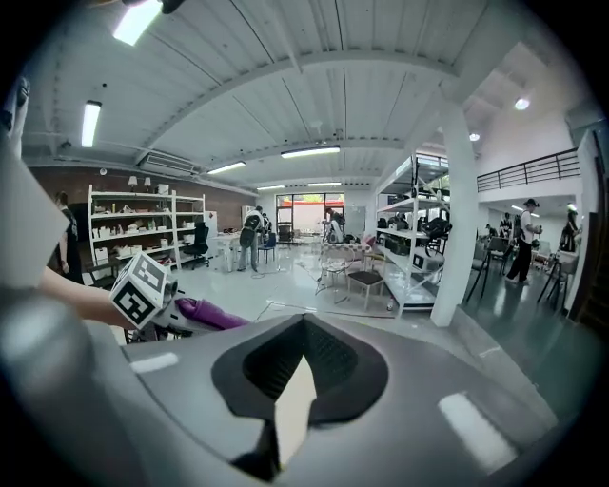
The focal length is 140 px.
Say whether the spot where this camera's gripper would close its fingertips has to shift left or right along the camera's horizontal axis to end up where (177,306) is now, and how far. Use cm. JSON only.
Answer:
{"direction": "left", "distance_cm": 21.7}

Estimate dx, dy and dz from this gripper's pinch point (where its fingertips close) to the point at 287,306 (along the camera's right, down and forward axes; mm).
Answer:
(-226, 790, 1673)

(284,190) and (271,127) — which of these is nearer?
(271,127)

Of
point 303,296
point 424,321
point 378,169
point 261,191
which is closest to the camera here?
point 424,321

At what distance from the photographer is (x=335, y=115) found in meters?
1.828

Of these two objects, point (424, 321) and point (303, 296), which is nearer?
point (424, 321)

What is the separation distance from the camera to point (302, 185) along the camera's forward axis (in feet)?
13.981

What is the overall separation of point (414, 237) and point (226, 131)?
351.3cm

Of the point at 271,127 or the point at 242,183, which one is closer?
the point at 271,127

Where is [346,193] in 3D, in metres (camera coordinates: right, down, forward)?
(1.302, -1.548, 4.313)

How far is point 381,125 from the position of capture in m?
1.894

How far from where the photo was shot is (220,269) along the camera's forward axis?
292.4cm

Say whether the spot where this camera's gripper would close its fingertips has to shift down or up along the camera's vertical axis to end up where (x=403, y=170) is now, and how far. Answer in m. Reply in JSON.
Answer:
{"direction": "up", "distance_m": 0.954}

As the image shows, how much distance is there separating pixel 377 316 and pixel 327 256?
1125 mm

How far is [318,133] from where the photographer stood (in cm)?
232.3

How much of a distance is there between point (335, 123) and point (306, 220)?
2737 mm

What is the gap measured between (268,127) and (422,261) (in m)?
3.141

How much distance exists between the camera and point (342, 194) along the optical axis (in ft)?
13.907

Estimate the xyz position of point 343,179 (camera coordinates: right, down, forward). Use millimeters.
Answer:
(1147, -1942, 4124)

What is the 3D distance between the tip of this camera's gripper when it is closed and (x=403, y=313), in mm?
2009

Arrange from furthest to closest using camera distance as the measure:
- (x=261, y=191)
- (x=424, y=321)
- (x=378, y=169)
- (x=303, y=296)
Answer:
1. (x=261, y=191)
2. (x=378, y=169)
3. (x=303, y=296)
4. (x=424, y=321)

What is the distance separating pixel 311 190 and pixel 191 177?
3587 mm

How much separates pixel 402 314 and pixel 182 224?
4.970m

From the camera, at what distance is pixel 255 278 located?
8.468 ft

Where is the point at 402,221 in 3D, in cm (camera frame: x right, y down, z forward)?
(173.8, -38.5, 229.6)

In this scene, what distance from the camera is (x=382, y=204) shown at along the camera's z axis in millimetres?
4747

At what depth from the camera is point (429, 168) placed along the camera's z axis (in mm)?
1273
